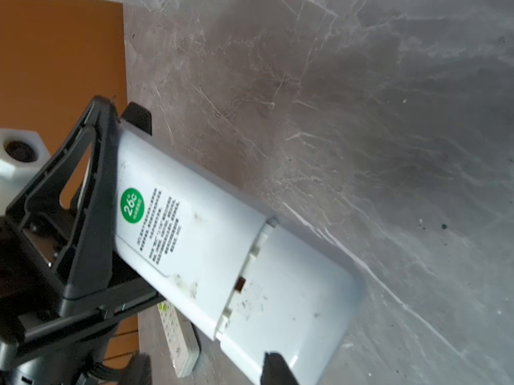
**In the real world, how long is the white remote control at x=220, y=249 (m)? Just the number.**
0.104

**How much jaw opening does the white remote control at x=220, y=249 require (m)? Just the number.**
0.052

**When you look at this picture and think about how far things are from the camera, which would you say is nearer, the green sticker at x=133, y=205 or the white remote control at x=220, y=249?**
white remote control

